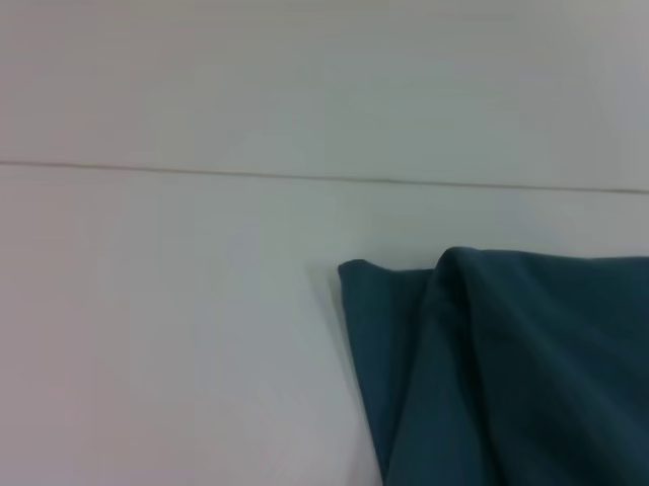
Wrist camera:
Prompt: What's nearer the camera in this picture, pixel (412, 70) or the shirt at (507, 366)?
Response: The shirt at (507, 366)

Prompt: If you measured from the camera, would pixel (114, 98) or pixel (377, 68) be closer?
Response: Pixel (114, 98)

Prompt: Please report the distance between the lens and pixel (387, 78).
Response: Approx. 0.382 m

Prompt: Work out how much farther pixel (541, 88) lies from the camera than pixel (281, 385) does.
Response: Approx. 0.179 m

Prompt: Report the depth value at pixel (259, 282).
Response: Approx. 0.262 m

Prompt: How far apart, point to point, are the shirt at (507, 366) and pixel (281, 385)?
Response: Approx. 0.092 m

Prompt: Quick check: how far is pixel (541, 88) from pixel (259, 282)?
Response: Approx. 0.259 m

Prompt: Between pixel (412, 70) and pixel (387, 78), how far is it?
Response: Approx. 0.022 m

